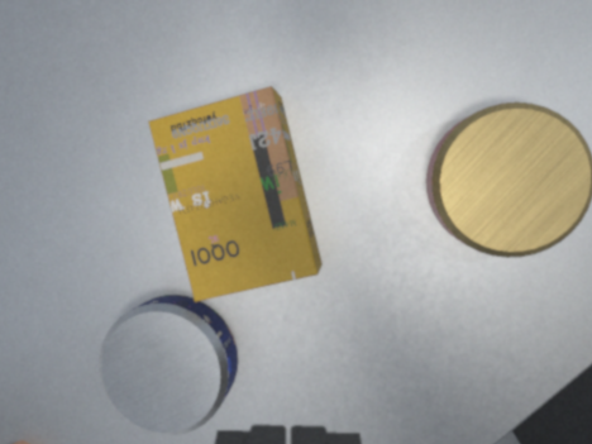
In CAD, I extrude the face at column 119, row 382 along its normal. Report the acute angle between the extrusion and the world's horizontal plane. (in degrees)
90
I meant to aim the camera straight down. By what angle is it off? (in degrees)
8
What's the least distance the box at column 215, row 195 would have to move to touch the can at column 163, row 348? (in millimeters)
10
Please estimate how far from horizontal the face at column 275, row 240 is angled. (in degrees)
0
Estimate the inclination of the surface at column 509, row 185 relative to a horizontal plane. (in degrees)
0
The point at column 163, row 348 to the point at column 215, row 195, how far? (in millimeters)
101
